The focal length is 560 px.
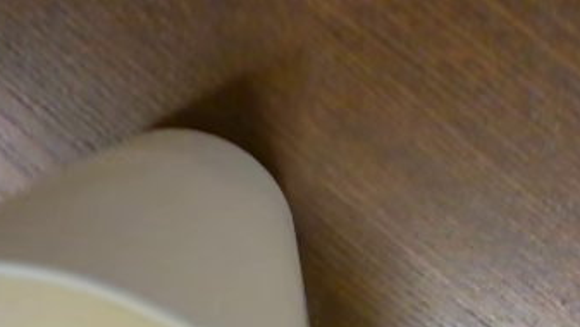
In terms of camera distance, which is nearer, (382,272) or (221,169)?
(221,169)

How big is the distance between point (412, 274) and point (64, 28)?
0.108 meters

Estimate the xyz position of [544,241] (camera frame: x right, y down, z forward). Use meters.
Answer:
(0.066, 0.020, 0.140)

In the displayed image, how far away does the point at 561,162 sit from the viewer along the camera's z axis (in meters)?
0.133

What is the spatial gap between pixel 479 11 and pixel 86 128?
10.0cm

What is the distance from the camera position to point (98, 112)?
0.475 feet

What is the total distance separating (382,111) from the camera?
13.5 cm

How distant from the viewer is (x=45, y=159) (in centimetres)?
15.1

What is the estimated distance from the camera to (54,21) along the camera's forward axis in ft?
0.455

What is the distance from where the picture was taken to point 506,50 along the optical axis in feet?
0.415

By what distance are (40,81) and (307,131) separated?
6.8cm

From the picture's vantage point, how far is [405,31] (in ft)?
0.421

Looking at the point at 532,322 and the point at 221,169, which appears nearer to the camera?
the point at 221,169

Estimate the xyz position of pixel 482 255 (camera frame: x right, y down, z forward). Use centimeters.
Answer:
(5.1, 2.4, 14.4)

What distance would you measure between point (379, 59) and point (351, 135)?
1.9 centimetres

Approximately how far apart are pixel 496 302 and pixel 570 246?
0.024m

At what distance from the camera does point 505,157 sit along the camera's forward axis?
0.442 feet

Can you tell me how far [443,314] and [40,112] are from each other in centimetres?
12.0

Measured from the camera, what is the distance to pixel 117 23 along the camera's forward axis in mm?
137

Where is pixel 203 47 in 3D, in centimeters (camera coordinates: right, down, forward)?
(-2.0, -2.7, 13.5)
